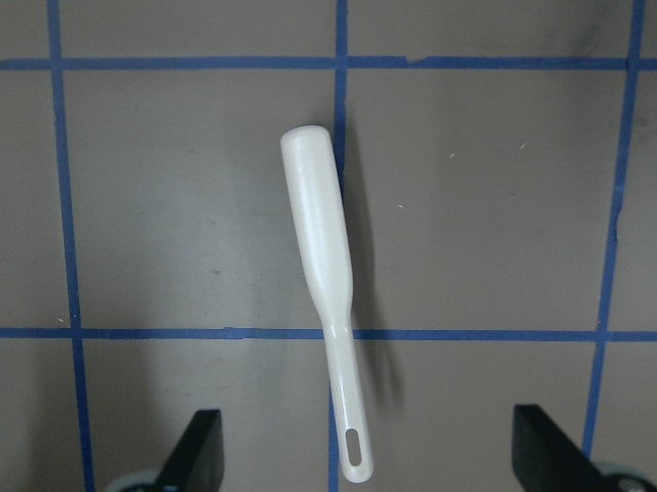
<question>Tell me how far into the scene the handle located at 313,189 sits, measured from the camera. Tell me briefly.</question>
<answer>Around 357 millimetres.</answer>
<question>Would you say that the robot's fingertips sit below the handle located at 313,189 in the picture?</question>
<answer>Yes.</answer>
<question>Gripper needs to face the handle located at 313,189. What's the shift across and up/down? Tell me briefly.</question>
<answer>The offset is 26 millimetres to the left and 81 millimetres up.</answer>
